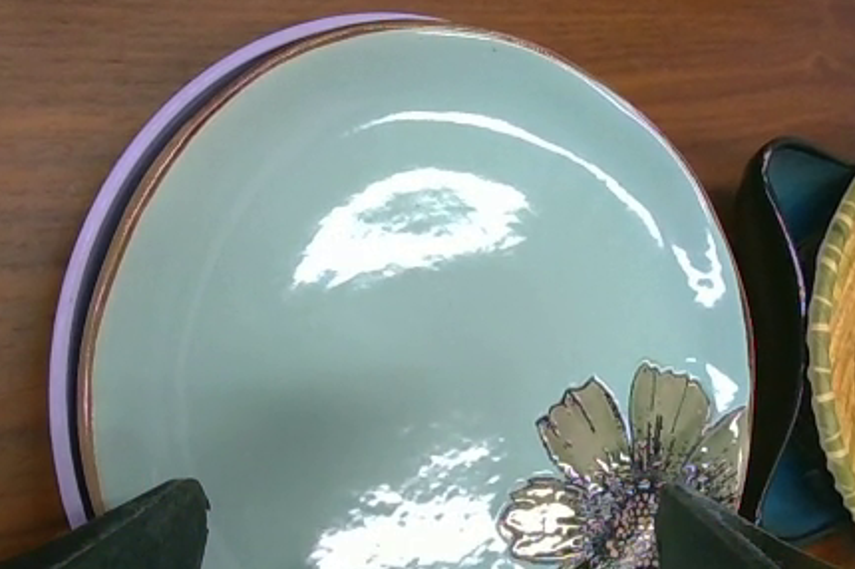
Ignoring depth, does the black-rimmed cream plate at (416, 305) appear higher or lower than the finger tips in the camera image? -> higher
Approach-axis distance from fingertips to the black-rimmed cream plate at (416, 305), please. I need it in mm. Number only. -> 77
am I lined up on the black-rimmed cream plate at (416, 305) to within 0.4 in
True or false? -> false
